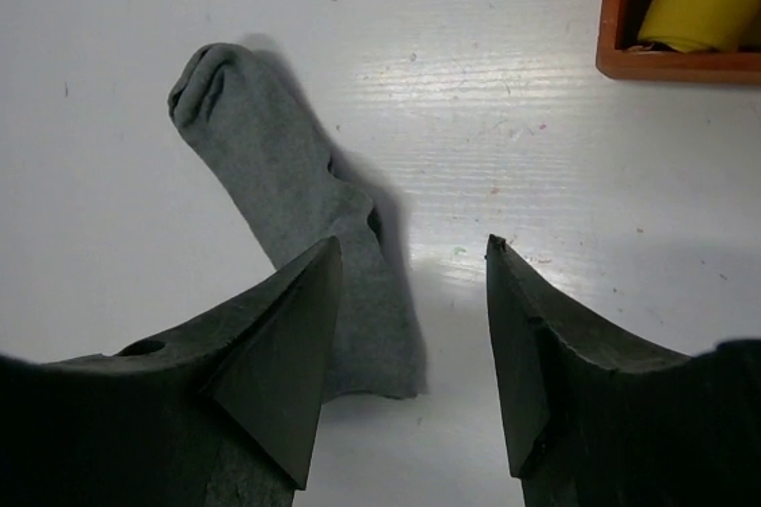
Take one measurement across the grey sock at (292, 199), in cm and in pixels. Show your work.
Actual size ≈ 23.9 cm
Edge pixels: (208, 46), (402, 397)
Apparent size = sqrt((402 - 208)^2 + (397 - 46)^2) = 401 px
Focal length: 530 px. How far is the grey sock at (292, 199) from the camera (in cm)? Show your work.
Distance = focal length * actual size / apparent size = 530 * 23.9 / 401 = 31.6 cm
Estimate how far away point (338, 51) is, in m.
0.31
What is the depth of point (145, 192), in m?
0.40
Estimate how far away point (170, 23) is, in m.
0.37
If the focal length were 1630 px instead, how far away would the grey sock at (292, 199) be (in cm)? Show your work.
Distance = focal length * actual size / apparent size = 1630 * 23.9 / 401 = 97.1 cm
